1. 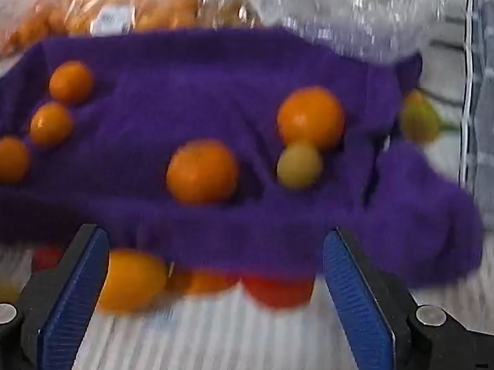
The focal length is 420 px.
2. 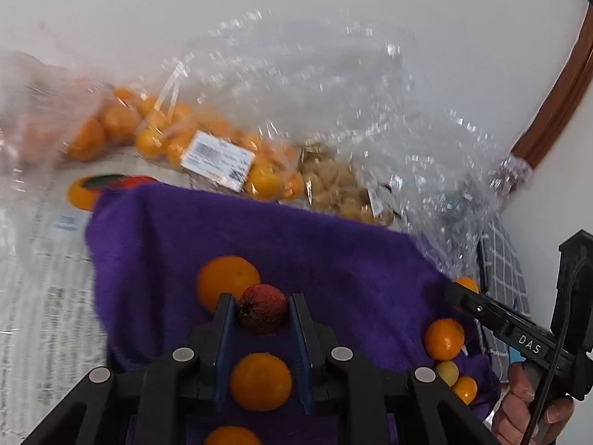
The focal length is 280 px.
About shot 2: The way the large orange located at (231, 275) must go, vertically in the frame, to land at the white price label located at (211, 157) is up.
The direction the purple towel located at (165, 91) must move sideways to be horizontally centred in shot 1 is right.
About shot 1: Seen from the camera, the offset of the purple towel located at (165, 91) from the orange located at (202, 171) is 1.4in to the left, 2.1in up and 4.8in forward.
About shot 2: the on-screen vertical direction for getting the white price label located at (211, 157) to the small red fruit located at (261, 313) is down
